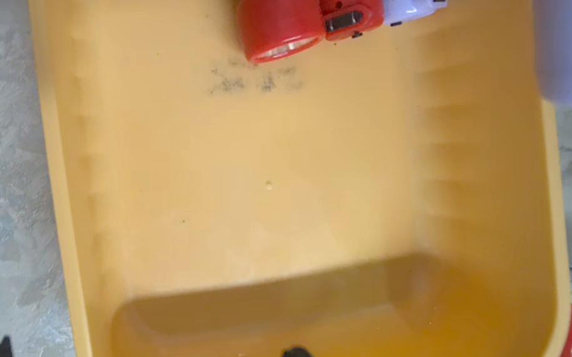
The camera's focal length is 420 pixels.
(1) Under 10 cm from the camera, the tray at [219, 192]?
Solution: No.
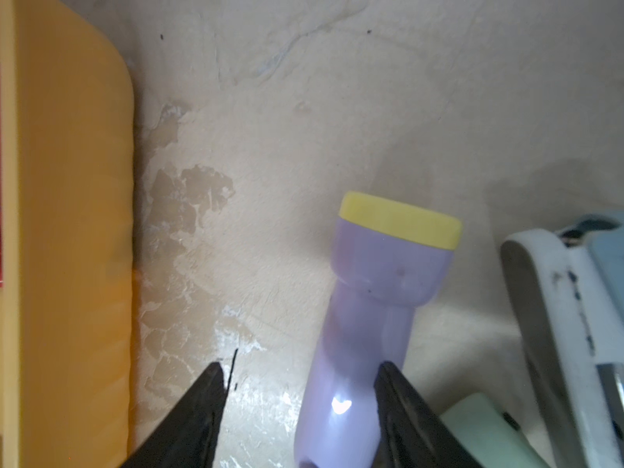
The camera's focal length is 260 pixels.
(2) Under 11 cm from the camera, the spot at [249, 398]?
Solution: No.
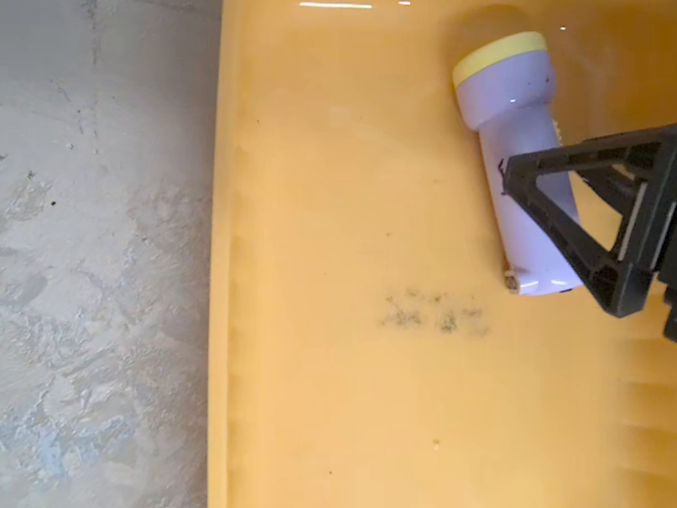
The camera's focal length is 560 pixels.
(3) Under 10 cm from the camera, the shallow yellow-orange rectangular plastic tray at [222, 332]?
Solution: No.
